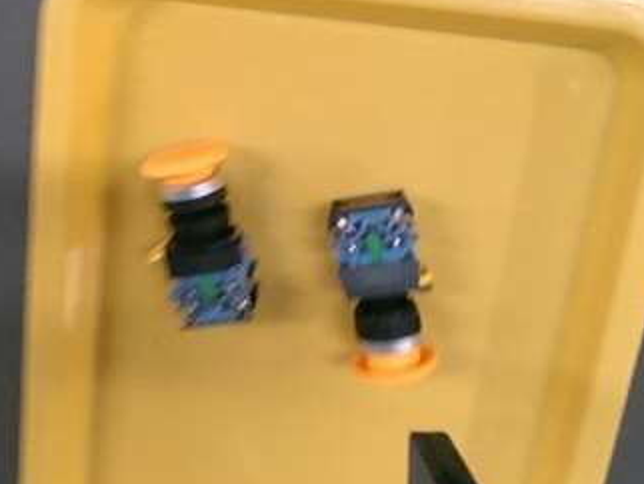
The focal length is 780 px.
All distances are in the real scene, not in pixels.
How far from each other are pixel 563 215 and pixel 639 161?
0.137 ft

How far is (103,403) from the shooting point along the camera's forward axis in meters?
0.392

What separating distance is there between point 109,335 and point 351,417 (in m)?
0.126

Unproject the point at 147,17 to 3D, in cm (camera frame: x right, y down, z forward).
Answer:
(-7.8, -10.1, 33.5)

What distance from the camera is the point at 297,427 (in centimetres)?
39.2

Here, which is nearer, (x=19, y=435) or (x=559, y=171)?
(x=559, y=171)

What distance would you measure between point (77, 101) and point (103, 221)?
6.3 centimetres

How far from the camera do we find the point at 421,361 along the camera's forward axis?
0.356 m

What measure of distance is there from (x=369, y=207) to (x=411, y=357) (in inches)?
2.74

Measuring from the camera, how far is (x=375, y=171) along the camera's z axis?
354mm

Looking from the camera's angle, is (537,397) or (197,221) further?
(537,397)

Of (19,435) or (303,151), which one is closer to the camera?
(303,151)

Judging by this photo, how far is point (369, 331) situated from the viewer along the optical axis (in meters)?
0.345

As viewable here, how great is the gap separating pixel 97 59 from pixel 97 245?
9.0 centimetres

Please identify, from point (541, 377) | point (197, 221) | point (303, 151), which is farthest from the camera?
point (541, 377)

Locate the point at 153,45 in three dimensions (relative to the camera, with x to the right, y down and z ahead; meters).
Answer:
(-0.076, -0.089, 0.339)

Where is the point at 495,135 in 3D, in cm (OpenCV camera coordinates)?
(7.4, -4.7, 34.7)

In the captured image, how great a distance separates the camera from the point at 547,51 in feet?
1.104

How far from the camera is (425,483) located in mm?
143

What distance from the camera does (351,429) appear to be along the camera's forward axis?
0.391 meters

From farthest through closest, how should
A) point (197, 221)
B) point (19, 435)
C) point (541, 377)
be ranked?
point (19, 435) > point (541, 377) > point (197, 221)

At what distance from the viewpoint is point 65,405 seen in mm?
376

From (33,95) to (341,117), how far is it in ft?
0.480
